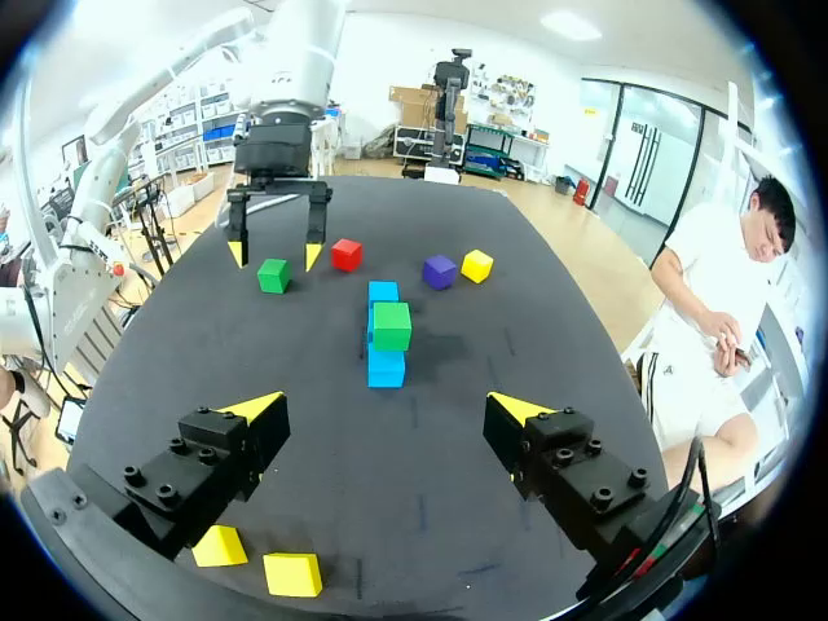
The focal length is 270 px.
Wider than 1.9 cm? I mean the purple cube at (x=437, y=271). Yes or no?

yes

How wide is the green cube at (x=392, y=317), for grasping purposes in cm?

2.8 cm

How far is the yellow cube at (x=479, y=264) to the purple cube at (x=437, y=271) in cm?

6.5 cm

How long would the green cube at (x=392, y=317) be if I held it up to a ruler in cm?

4.0 cm

